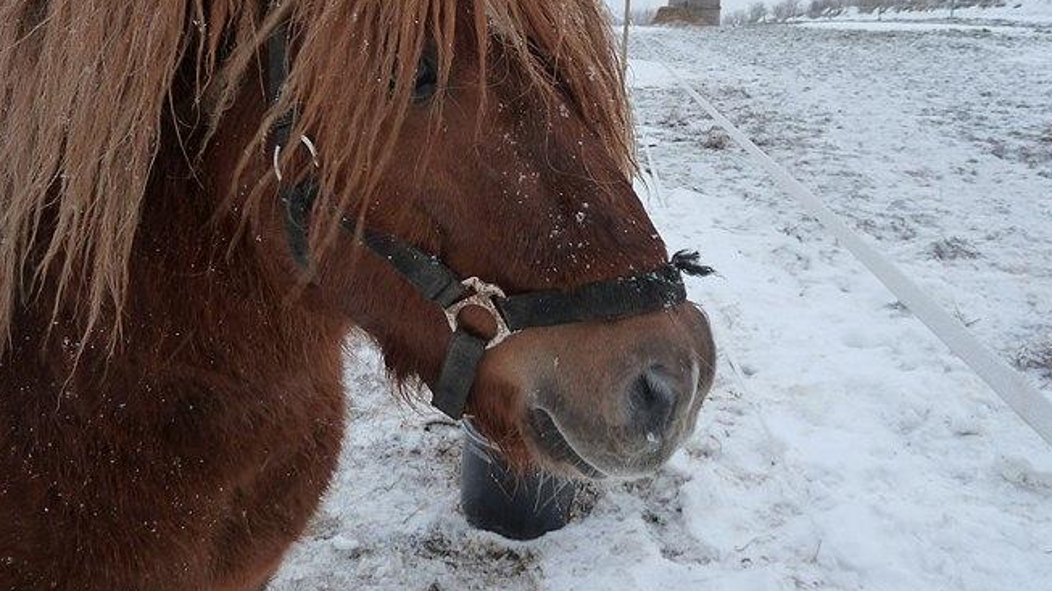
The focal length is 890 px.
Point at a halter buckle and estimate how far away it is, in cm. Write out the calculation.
Pixel: (484, 301)
Edge pixels: (463, 281), (506, 337)
Apparent span = √((506 - 463)² + (337 - 281)²) = 71 px
Physical span ≈ 4.8 cm
Depth = focal length · physical span / apparent span = 890 · 4.8 / 71 = 60.2 cm
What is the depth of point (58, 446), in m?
0.66
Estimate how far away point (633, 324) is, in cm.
58.6
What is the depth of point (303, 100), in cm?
61.9
